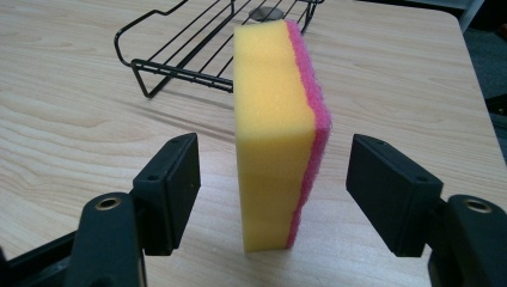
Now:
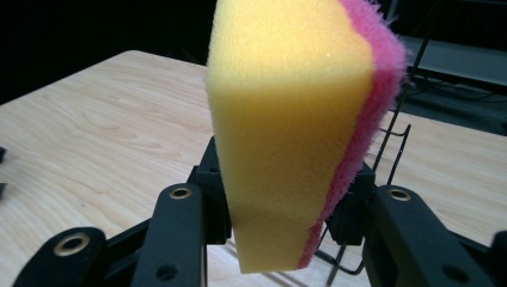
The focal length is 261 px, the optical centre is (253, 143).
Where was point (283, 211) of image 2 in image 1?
on the gripper
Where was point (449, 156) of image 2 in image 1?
[368, 25]
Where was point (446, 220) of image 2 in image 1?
[361, 70]
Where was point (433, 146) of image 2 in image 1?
[355, 20]
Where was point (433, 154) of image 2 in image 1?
[354, 26]
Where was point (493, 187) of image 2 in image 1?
[402, 44]
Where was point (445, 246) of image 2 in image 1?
on the gripper
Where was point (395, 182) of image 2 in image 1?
[317, 48]
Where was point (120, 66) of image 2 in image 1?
out of view
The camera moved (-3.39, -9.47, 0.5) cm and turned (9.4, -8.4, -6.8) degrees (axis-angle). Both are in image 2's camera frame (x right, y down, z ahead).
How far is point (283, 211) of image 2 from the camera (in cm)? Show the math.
Match in image 1: it moves with the camera, so can't triangulate
Depth by eye ≈ 6.0 cm
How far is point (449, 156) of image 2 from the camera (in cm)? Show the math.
Match in image 1: (368, 25)
Lens distortion: small
With the camera's turn undone = (368, 25) rotated by (-9.4, 8.4, 6.8) degrees = (420, 83)
Shift in y = 83 − 156 = -73 px
Pixels from centre = 83 − 143 = -60 px
Depth = (focal length × move down − pixels from centre × move ahead) ÷ shift = (261 × (-9.47) − (-60) × 0.5) ÷ (-73) = (-2471.67 − (-30)) ÷ (-73) = -2441.67 ÷ (-73) = 33.4 cm
